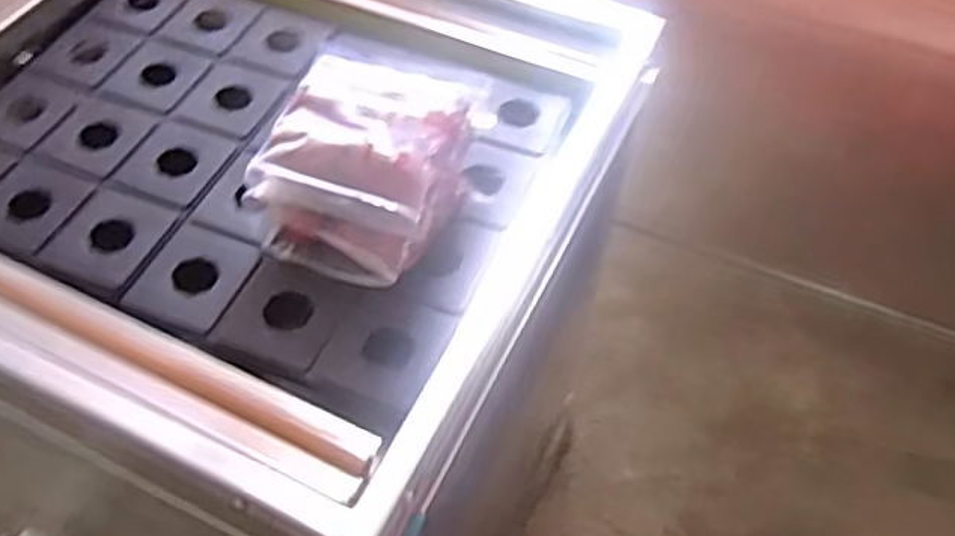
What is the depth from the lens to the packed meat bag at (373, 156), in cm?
68.9
